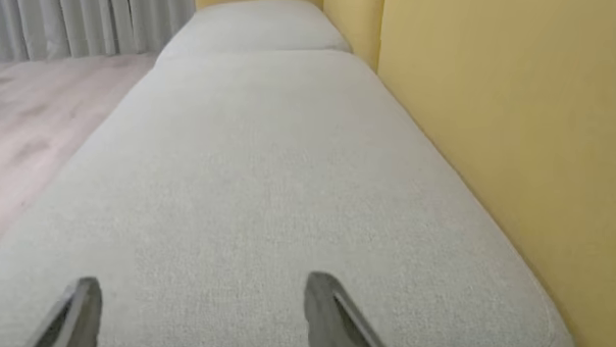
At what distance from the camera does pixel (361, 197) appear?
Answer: Its depth is about 55.7 centimeters.
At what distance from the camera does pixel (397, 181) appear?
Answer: Its depth is about 61.0 centimeters.
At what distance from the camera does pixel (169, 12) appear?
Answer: Its depth is about 334.0 centimeters.
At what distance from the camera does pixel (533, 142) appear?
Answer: Its depth is about 57.1 centimeters.
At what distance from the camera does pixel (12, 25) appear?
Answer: Its depth is about 323.5 centimeters.
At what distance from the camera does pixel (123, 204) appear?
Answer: Its depth is about 52.1 centimeters.
